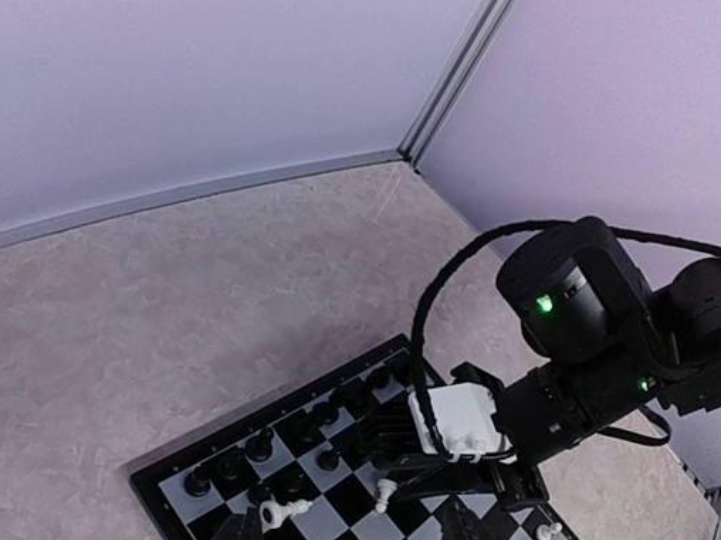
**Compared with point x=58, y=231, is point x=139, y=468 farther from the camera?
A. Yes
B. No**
B

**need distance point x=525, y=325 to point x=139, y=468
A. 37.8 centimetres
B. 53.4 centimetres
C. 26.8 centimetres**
C

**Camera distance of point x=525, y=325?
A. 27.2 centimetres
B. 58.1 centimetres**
A

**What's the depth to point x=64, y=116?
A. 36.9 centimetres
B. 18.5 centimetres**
A

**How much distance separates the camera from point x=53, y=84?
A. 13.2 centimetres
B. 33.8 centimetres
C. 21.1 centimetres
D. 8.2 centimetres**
B

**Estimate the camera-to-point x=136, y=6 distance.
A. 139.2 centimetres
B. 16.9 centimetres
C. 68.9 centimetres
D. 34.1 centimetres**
D

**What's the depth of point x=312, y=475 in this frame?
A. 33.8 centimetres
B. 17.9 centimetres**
A

